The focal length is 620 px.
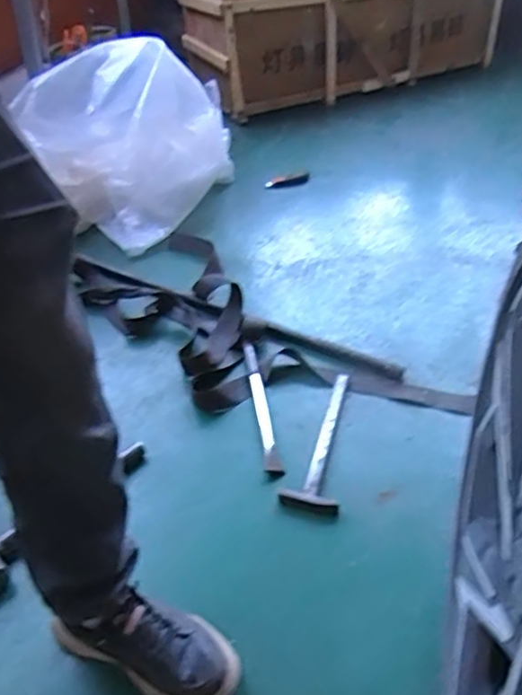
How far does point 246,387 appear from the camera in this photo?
1.178 metres

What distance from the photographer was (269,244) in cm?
163.0

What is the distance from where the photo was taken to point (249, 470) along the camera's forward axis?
3.449 feet

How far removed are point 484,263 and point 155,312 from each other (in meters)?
0.813

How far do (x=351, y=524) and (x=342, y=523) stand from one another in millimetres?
14

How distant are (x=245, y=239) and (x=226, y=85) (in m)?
0.914

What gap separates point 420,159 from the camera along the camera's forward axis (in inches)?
83.21

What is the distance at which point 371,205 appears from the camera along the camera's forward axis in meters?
1.786

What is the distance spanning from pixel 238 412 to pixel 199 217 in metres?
0.863

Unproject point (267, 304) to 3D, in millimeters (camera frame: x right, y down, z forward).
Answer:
(14, -98, 1426)

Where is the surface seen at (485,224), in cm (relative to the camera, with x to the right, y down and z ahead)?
(59.6, -32.5, 165.3)

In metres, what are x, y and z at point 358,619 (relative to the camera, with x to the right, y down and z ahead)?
(0.131, 0.368, 0.855)

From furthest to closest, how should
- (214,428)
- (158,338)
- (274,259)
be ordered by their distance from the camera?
(274,259)
(158,338)
(214,428)

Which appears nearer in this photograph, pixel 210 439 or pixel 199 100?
pixel 210 439

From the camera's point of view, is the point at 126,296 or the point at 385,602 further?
the point at 126,296

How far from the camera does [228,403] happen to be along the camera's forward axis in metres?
1.147

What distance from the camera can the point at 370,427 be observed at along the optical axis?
1.117 metres

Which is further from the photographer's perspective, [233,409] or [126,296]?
[126,296]

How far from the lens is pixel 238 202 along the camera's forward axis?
187.4 cm

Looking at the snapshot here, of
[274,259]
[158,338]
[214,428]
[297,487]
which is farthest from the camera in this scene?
[274,259]

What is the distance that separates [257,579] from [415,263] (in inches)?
35.75

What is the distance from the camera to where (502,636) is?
22.85 inches

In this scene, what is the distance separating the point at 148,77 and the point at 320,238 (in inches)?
26.22
